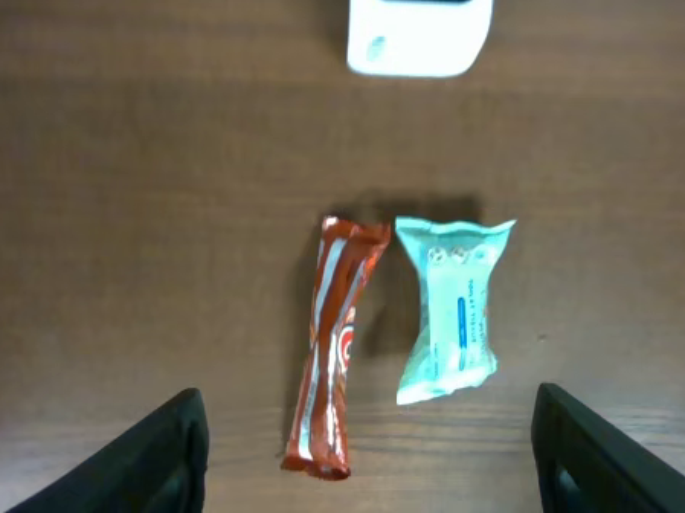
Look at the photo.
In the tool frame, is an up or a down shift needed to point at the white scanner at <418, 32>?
up
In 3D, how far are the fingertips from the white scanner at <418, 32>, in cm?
27.4
